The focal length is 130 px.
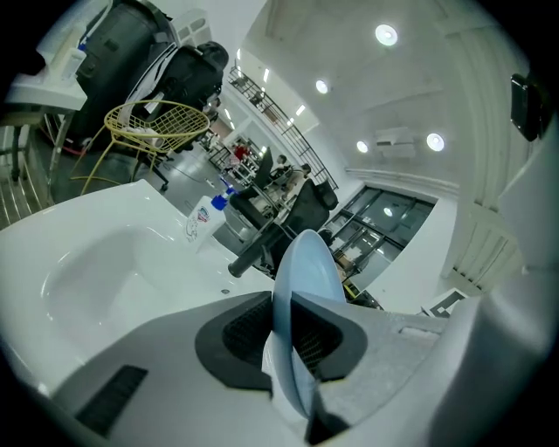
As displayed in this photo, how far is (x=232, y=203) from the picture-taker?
1.108 meters

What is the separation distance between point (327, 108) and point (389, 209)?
182.04 inches

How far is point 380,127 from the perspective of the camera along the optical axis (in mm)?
3189

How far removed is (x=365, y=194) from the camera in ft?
16.616

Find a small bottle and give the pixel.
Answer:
[201, 223]

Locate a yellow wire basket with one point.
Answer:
(156,123)

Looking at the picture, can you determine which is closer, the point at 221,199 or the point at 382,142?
the point at 221,199

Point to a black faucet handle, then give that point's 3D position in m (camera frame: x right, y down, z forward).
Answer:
(257, 249), at (-0.050, 0.059, 0.317)

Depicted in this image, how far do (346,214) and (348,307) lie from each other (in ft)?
19.102

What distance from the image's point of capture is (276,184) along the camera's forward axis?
210.3cm

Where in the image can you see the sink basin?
(95, 271)

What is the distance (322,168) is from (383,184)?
8.762 feet

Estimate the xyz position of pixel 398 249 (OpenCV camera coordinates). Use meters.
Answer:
(3.472, 0.689, 2.978)

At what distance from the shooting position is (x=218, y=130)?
4404mm

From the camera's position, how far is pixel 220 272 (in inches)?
11.88

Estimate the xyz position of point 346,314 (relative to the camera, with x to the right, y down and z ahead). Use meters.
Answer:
(0.039, 0.051, 0.062)

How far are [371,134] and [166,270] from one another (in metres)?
6.102

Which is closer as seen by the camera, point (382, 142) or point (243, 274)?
point (243, 274)

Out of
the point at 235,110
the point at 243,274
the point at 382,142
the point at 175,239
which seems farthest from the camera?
the point at 235,110

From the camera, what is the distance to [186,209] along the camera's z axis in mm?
1152

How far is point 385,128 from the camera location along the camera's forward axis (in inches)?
121.22
